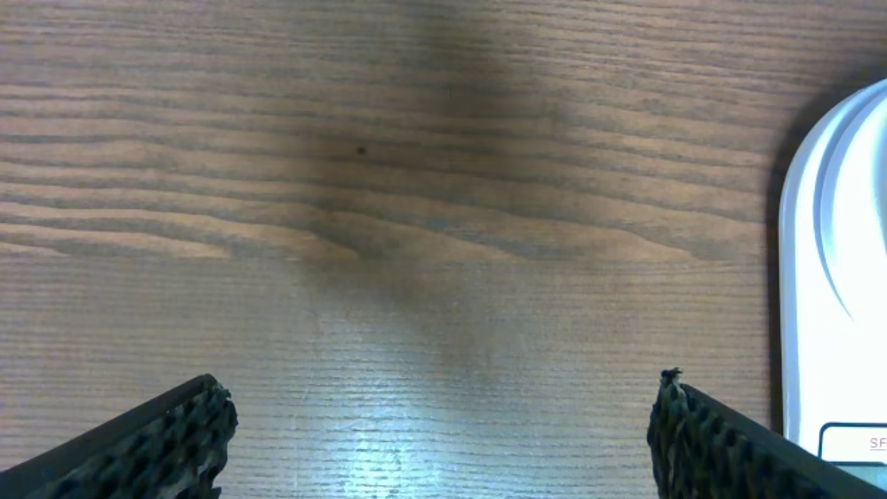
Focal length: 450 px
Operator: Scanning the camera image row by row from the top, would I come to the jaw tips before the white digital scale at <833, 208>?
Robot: no
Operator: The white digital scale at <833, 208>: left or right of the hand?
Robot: right
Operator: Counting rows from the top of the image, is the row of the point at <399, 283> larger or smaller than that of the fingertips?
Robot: smaller
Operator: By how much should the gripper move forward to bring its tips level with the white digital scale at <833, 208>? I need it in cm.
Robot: 11.1
